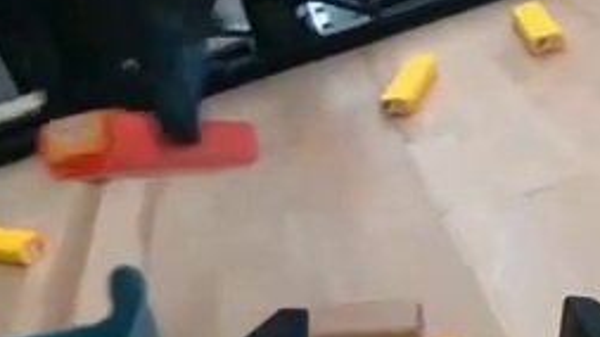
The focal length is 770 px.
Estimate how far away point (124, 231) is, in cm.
54.8
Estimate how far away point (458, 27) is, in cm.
68.5
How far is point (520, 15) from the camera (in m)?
0.629
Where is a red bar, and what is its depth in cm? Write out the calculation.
Pixel: (150, 143)
Endpoints: (146, 116), (151, 177)
Size in the image = sqrt((151 - 146)**2 + (177 - 116)**2) = 61 px
Physical size ~ 1.7 cm
Distance = focal length * physical size / size in the image = 770 * 1.7 / 61 = 21.5 cm
